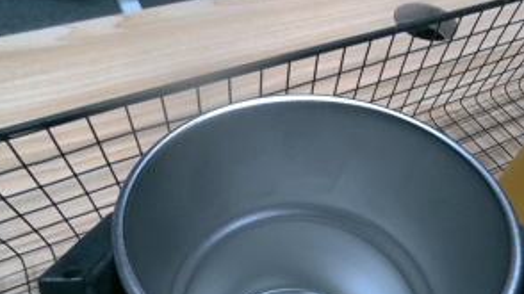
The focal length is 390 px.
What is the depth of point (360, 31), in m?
0.28
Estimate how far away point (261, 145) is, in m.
0.09
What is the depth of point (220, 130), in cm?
8.5
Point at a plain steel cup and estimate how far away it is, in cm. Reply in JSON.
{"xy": [318, 243], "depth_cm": 11.4}
